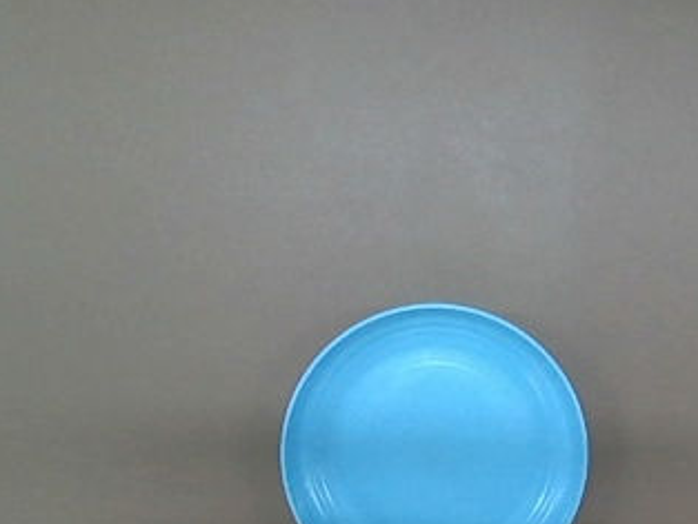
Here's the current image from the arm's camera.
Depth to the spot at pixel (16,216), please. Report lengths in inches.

About 24 in

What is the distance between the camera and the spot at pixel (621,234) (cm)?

About 55 cm

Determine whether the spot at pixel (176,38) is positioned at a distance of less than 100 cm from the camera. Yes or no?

Yes

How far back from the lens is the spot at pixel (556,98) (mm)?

About 560 mm

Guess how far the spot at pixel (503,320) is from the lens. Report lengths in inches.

About 21 in

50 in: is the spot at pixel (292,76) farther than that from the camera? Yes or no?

No

